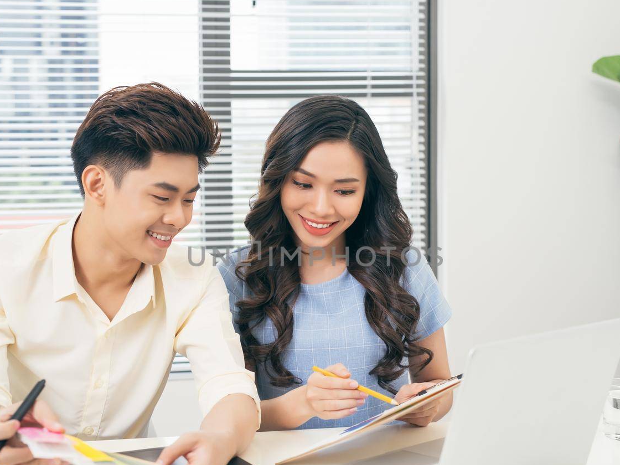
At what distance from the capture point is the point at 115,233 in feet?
5.07

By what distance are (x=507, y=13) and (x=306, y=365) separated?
174cm

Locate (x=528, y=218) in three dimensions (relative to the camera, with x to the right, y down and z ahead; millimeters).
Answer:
(833, -51, 3028)

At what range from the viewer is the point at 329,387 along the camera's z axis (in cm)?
144

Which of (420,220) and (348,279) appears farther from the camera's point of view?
(420,220)

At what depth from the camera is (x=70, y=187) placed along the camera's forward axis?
294 centimetres

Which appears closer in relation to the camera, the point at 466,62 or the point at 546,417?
the point at 546,417

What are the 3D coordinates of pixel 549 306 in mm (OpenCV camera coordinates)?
(923, 284, 3050)

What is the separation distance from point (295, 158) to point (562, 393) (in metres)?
0.89

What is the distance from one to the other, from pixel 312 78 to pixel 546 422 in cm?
217

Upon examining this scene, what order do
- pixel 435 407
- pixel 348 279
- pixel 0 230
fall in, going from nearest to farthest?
pixel 435 407, pixel 348 279, pixel 0 230

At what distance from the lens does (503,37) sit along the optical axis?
297 centimetres

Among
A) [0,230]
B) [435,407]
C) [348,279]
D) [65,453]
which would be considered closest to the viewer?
[65,453]

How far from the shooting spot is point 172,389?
116 inches

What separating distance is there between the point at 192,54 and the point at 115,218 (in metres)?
1.60

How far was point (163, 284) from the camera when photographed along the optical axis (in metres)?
1.62

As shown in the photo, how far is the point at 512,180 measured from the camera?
9.87 feet

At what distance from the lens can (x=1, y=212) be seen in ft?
9.50

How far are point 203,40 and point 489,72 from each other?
1.07 m

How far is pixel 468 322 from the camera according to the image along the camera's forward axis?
3.01 m

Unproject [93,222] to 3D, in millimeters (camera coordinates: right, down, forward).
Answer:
(-437, -19, 1612)

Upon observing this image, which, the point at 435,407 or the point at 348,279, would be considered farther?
the point at 348,279

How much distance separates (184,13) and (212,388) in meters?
1.88
